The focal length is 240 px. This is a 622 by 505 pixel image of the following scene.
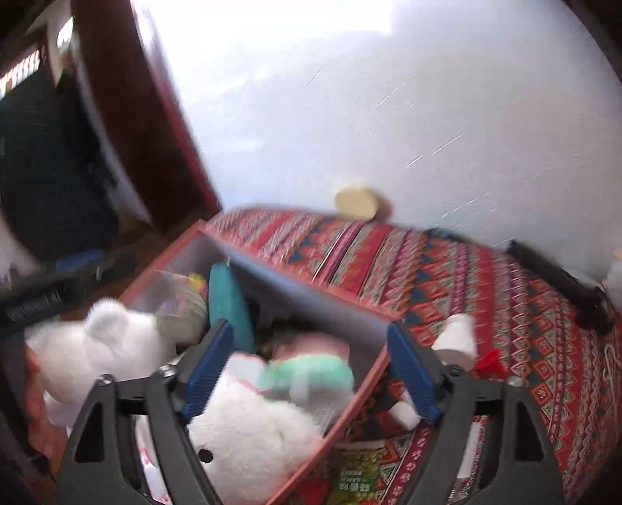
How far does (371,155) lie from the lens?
386 millimetres

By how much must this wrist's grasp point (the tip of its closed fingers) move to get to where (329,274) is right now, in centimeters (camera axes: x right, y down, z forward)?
(3.5, -0.9, 24.5)

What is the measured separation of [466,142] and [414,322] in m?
0.280

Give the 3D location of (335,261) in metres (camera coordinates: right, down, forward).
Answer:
(0.047, 0.008, 0.390)

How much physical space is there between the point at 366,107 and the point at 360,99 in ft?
0.051

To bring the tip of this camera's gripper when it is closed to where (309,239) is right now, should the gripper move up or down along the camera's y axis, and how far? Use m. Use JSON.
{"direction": "up", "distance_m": 0.067}

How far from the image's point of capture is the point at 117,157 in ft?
3.139

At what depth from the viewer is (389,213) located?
1.478 feet

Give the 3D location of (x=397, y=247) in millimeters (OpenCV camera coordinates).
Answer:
(154, -16, 386)

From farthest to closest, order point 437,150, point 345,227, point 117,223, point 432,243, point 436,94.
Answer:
1. point 117,223
2. point 345,227
3. point 432,243
4. point 437,150
5. point 436,94

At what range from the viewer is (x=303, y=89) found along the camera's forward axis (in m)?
0.349

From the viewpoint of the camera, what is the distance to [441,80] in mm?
228

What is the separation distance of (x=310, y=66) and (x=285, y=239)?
0.325m

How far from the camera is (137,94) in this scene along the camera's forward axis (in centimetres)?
83.5

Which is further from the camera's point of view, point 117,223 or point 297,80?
point 117,223

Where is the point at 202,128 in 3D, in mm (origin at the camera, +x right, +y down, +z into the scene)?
(-285, -352, 541)

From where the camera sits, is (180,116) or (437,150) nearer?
(437,150)

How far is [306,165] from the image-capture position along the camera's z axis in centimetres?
47.7

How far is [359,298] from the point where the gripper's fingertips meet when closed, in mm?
218

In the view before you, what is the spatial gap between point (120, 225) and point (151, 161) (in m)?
0.828

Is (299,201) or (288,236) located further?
(299,201)

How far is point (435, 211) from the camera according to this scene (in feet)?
1.281

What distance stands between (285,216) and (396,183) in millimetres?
238

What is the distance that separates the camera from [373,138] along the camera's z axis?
1.180 feet

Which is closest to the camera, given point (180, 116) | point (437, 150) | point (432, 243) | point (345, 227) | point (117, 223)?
point (437, 150)

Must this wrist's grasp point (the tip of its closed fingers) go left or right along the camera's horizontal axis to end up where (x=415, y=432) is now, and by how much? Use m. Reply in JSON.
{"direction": "right", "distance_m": 0.119}

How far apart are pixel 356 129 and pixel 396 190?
5.22 inches
